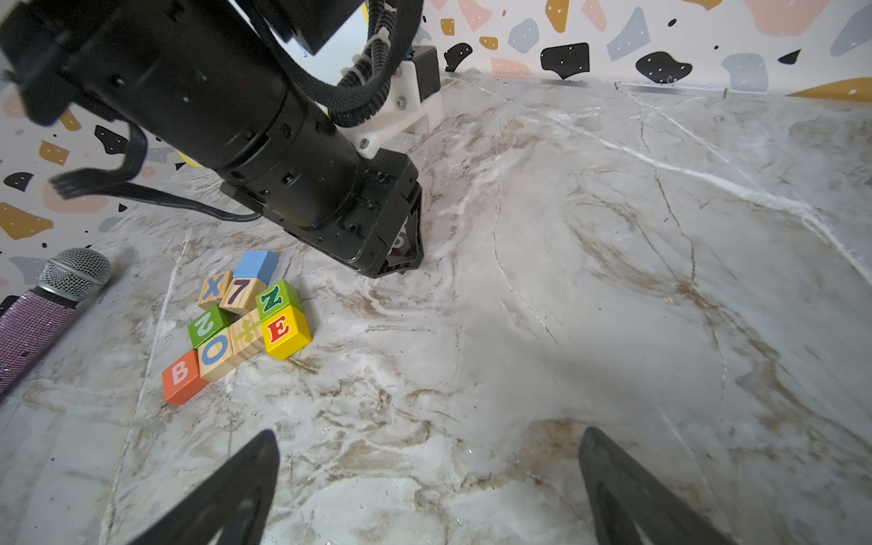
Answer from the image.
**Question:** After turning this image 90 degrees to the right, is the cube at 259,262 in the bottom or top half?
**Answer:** Top

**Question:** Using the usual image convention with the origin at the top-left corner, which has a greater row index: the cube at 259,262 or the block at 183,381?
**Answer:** The block

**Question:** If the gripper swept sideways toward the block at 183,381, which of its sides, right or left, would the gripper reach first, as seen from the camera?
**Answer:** Right

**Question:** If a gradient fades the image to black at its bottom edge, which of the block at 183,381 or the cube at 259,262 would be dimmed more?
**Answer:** The block

